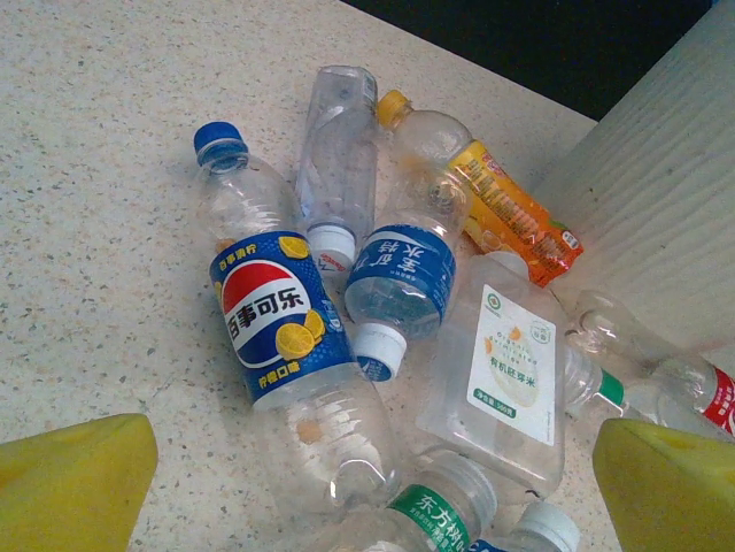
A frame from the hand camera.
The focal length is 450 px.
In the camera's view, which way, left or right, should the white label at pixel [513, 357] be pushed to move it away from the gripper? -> right
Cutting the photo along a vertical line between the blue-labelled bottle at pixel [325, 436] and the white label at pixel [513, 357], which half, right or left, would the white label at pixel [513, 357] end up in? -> right
